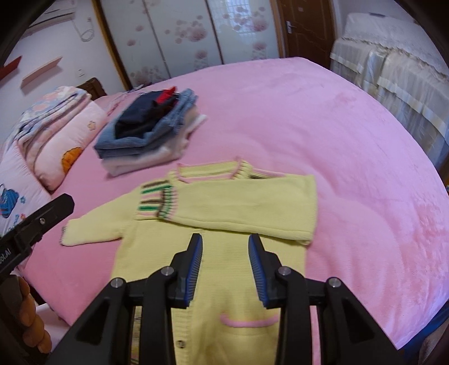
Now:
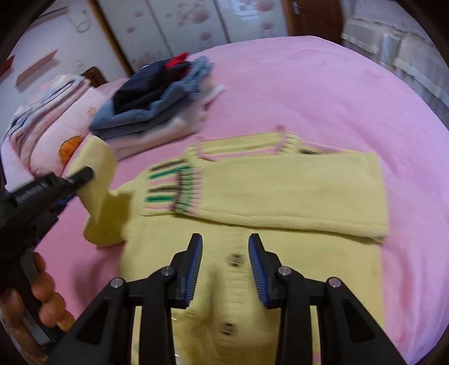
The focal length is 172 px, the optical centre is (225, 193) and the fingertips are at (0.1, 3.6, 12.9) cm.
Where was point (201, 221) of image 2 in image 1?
[175, 224]
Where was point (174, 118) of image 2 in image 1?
[162, 147]
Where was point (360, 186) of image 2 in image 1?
[292, 202]
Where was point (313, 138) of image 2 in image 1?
[264, 165]
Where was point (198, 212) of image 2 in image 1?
[174, 218]
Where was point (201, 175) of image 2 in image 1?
[178, 193]
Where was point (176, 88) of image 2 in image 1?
[163, 124]
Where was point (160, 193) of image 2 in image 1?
[149, 204]
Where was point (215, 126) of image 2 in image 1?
[192, 154]
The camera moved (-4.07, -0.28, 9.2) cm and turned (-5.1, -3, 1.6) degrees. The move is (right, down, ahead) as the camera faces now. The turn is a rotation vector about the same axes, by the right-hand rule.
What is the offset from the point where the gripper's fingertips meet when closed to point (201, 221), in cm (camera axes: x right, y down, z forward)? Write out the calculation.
In image 1: (175, 224)
Lens distortion: too large to triangulate
Depth by eye: about 19.7 cm
Right of the camera = (x - centre x) * depth / focal length = (201 - 225) * 19.7 / 172 = -2.7 cm
Down from the camera = (y - centre y) * depth / focal length = (221 - 193) * 19.7 / 172 = 3.2 cm
Offset = (right, down, depth) - fingertips = (-2.7, 3.2, 19.7) - (0.1, 3.6, 12.9) = (-2.8, -0.4, 6.8) cm
Between the fingers? no
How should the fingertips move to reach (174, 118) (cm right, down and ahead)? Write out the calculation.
In image 1: (162, 147)
Lens distortion: too large to triangulate
Depth by eye: about 28.6 cm
Right of the camera: about -9.3 cm
Down from the camera: about -13.7 cm
Offset = (right, down, depth) - fingertips = (-9.3, -13.7, 28.6) - (0.1, 3.6, 12.9) = (-9.4, -17.3, 15.7) cm
Between the fingers? no
